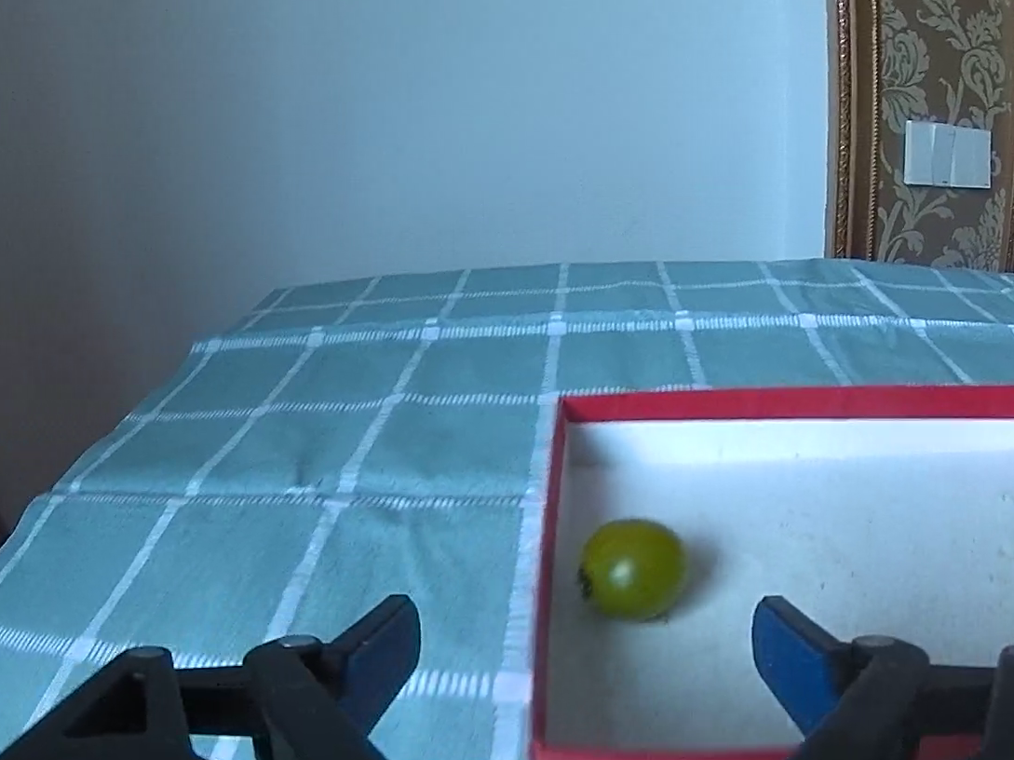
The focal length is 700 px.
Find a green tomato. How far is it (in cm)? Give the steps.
Location: (631, 573)
Opposite edges: (579, 569), (686, 569)
Apparent size = 686 - 579 = 107 px
True size ≈ 3.5 cm
Depth = focal length · true size / apparent size = 700 · 3.5 / 107 = 22.9 cm
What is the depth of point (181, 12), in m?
0.581
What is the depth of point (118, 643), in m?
0.220
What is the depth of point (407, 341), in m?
0.480
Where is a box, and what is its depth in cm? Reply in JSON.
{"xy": [874, 506], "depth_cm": 28.1}
